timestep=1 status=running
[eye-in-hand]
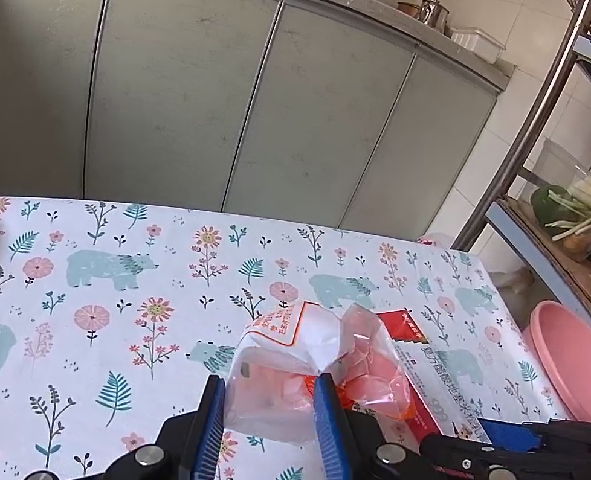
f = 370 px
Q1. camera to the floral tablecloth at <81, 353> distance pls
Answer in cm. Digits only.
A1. 17.6

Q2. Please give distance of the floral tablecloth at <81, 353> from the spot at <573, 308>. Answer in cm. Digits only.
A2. 64.2

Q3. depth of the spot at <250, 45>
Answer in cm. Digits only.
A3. 79.3

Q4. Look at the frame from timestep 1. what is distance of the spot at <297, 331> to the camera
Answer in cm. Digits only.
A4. 13.3

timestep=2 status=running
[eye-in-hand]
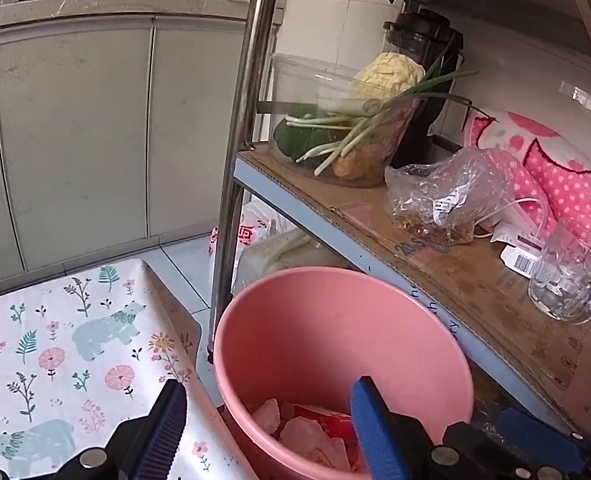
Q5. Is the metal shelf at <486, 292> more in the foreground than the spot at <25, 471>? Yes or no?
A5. no

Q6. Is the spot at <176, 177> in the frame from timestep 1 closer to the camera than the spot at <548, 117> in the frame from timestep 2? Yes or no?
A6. no

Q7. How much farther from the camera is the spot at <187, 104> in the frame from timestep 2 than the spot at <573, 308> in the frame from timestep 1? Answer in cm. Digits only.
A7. 47.4

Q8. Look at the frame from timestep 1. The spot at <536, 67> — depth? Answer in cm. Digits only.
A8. 91.7

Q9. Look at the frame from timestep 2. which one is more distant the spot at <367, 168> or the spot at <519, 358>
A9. spot at <367, 168>

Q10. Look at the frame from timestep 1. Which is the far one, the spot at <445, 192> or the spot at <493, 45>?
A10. spot at <445, 192>

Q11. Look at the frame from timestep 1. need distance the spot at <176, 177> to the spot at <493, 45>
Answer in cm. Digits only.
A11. 100.0

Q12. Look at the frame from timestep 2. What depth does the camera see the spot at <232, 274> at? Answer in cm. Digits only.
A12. 70.6

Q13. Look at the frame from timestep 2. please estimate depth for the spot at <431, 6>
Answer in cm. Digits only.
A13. 63.4

